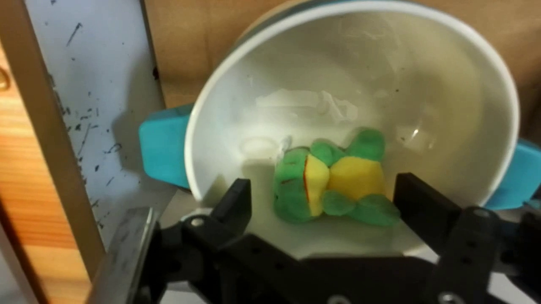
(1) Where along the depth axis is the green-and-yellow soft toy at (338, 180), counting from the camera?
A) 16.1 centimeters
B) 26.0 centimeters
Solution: A
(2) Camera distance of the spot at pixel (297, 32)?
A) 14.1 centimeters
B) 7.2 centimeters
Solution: A
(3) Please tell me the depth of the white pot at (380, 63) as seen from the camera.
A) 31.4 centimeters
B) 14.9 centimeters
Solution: B
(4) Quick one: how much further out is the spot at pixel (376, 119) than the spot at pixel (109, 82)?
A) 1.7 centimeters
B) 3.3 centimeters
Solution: B
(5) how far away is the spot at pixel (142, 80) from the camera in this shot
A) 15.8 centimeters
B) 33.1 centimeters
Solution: A
